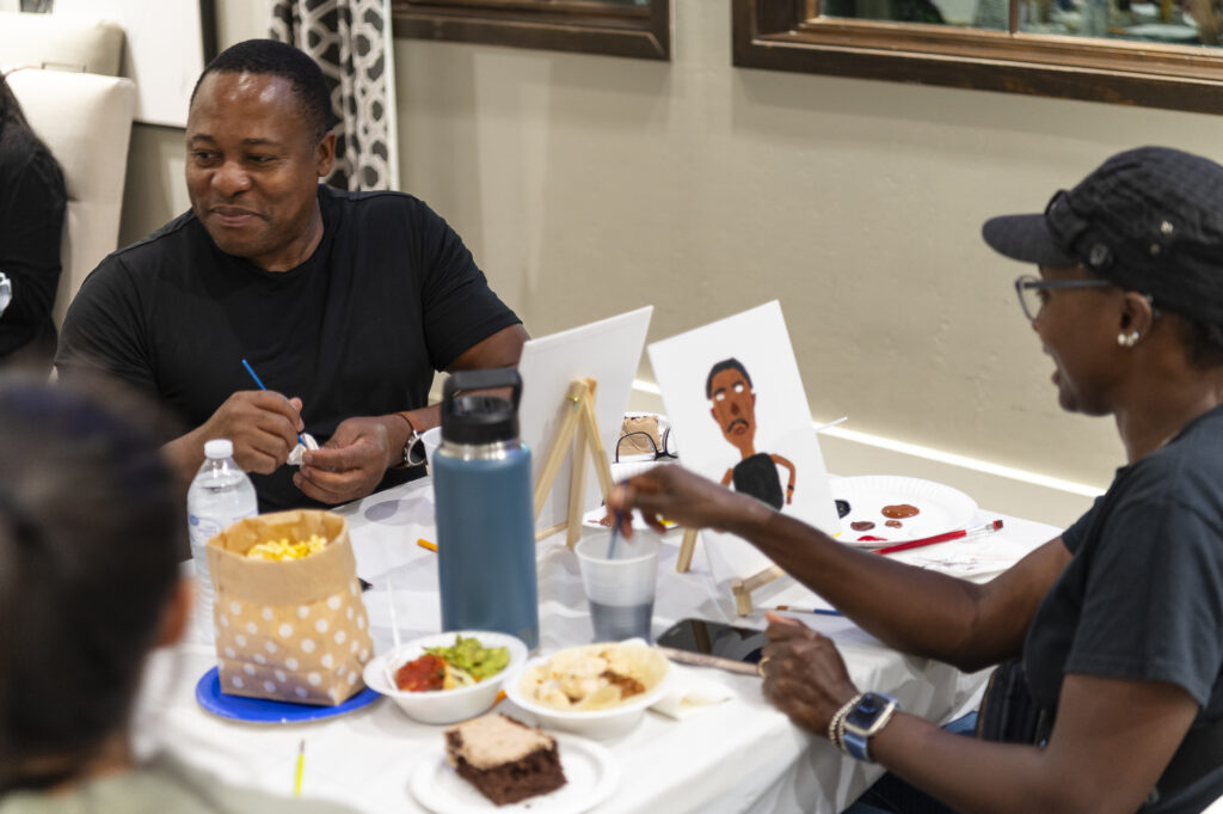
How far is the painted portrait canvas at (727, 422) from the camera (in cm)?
169.8
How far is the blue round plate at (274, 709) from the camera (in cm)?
136.1
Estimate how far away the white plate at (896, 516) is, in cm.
190.5
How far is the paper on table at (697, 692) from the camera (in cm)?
138.0
